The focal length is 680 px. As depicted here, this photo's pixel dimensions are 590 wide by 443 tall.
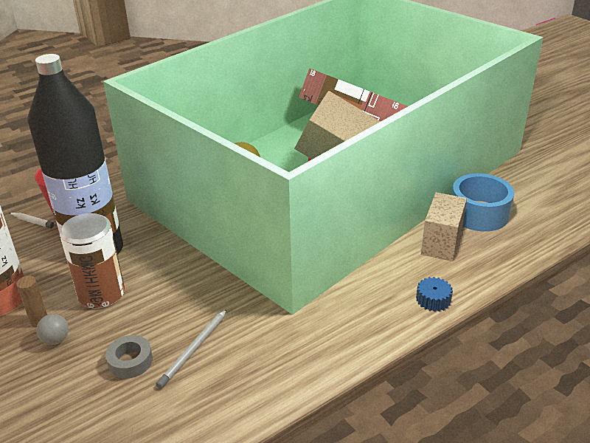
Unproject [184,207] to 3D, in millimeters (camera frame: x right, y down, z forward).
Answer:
(-165, -22, 1020)

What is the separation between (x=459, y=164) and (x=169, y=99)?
0.488 m

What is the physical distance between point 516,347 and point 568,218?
1073mm

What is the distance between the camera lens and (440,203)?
3.363 feet

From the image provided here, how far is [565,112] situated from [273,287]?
2.623 feet

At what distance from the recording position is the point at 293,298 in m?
0.915

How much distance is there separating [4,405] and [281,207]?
1.342ft

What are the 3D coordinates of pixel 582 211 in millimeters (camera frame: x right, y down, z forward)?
(470, -16, 1111)

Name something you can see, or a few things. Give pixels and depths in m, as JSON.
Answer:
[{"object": "box", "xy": [443, 226], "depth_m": 0.986}, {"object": "ball", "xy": [52, 329], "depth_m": 0.871}]

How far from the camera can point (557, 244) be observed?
104.5 cm

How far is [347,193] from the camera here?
0.904 metres

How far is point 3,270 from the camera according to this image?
0.913 metres

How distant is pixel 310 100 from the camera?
3.954ft

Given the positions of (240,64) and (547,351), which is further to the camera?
(547,351)

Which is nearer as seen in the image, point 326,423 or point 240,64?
point 240,64

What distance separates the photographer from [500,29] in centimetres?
117.6

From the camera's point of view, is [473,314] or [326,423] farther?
[326,423]

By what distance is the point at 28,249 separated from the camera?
3.469 ft
